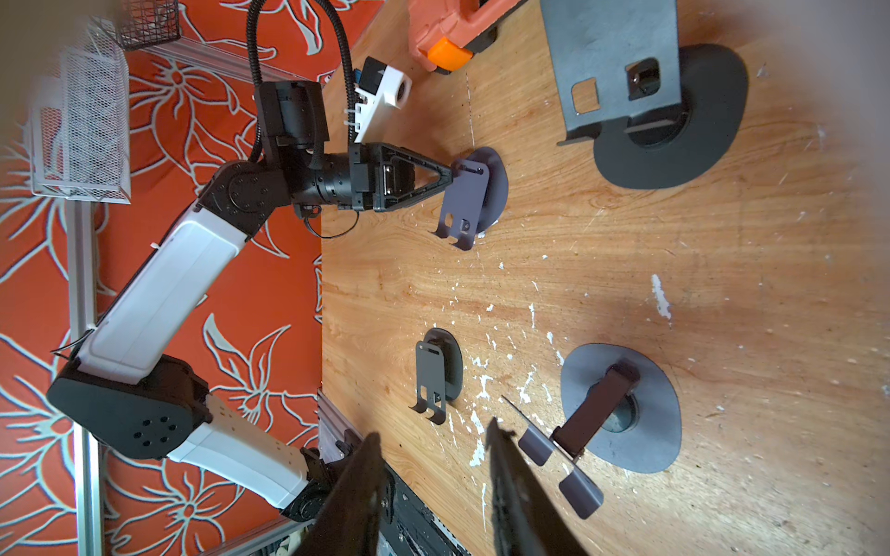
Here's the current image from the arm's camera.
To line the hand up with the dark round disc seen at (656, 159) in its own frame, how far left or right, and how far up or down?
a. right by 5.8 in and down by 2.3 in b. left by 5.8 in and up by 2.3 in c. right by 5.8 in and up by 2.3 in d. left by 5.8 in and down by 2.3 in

c

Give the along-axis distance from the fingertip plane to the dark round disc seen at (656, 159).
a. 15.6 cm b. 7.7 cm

a

